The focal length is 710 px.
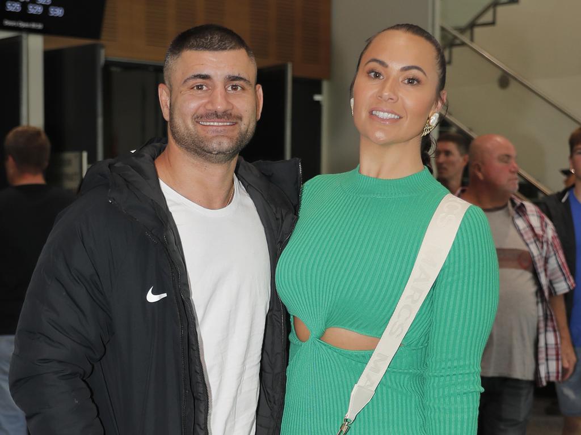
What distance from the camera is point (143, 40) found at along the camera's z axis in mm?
6238

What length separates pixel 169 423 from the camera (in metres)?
1.66

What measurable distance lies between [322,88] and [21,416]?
4856 millimetres

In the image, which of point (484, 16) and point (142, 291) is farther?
point (484, 16)

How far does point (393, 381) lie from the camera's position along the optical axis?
1.72m

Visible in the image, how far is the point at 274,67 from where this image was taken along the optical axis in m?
6.31

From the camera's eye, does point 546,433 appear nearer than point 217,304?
No

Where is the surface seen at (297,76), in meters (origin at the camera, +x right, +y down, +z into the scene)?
(0.07, -1.45, 7.31)

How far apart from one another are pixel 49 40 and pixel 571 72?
14.0 ft

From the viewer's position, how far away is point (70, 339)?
5.23 feet

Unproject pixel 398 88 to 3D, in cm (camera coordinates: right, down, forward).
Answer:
(27, -33, 181)

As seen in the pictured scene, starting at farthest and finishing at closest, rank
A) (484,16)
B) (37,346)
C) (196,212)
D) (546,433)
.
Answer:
(484,16) > (546,433) > (196,212) > (37,346)

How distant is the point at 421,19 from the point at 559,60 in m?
1.31

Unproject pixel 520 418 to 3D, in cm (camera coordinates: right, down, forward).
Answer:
(114, 100, 353)

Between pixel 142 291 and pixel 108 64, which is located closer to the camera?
pixel 142 291

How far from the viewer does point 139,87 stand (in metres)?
6.64

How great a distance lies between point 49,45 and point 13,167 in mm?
2193

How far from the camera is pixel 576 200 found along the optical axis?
3.88 meters

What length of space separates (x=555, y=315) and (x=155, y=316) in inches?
103

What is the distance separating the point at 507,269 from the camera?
11.6 feet

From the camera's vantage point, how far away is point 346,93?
7281 mm

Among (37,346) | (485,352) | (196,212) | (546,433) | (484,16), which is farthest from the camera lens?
(484,16)

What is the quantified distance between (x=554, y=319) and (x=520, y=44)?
11.9 ft
